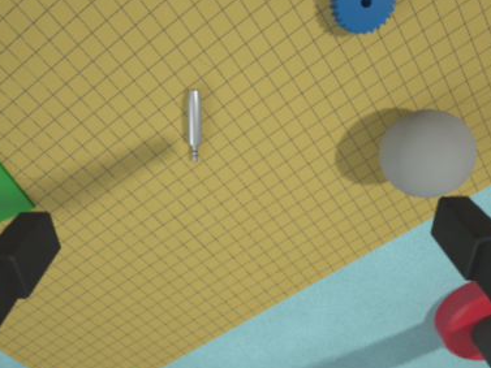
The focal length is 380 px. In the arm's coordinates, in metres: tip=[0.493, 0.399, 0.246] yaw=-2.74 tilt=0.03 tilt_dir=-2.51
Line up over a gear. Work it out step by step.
Gear: at (371, 3)
Spot straight below the gripper: (234, 87)
Gap right in the image ≈ 0.079 m
Gap up in the image ≈ 0.048 m
Image right, in the arm's axes = (cos(yaw), sin(yaw)) = (cos(-2.74), sin(-2.74)) = (-0.920, -0.391)
Image up, in the arm's axes = (-sin(yaw), cos(yaw)) = (0.391, -0.920)
Move = gap right × image right + gap up × image up = 0.079 × (-0.920, -0.391) + 0.048 × (0.391, -0.920) = (-0.054, -0.075) m
New position = tip + move = (0.493, 0.399) + (-0.054, -0.075) = (0.439, 0.324) m
Distance to move = √((-0.054)² + (-0.075)²) = 0.092 m
Lined up already (within 0.02 m)? 0.092 ≥ 0.02, so no
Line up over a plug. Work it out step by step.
Plug: at (194, 121)
Spot straight below the gripper: (234, 87)
Gap right in the image ≈ -0.026 m
Gap up in the image ≈ -0.018 m
Image right, in the arm's axes = (cos(yaw), sin(yaw)) = (cos(-2.74), sin(-2.74)) = (-0.920, -0.391)
Image up, in the arm's axes = (-sin(yaw), cos(yaw)) = (0.391, -0.920)
Move = gap right × image right + gap up × image up = -0.026 × (-0.920, -0.391) + (-0.018) × (0.391, -0.920) = (0.017, 0.027) m
New position = tip + move = (0.493, 0.399) + (0.017, 0.027) = (0.510, 0.426) m
Distance to move = √(0.017² + 0.027²) = 0.032 m
Lined up already (within 0.02 m)? 0.032 ≥ 0.02, so no
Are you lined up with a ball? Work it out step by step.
Ball: at (427, 154)
Spot straight below the gripper: (234, 87)
Gap right in the image ≈ 0.109 m
Gap up in the image ≈ -0.030 m
Image right, in the arm's axes = (cos(yaw), sin(yaw)) = (cos(-2.74), sin(-2.74)) = (-0.920, -0.391)
Image up, in the arm's axes = (-sin(yaw), cos(yaw)) = (0.391, -0.920)
Move = gap right × image right + gap up × image up = 0.109 × (-0.920, -0.391) + (-0.030) × (0.391, -0.920) = (-0.112, -0.015) m
New position = tip + move = (0.493, 0.399) + (-0.112, -0.015) = (0.381, 0.384) m
Distance to move = √((-0.112)² + (-0.015)²) = 0.113 m
Lined up (within 0.02 m)? 0.113 ≥ 0.02, so no
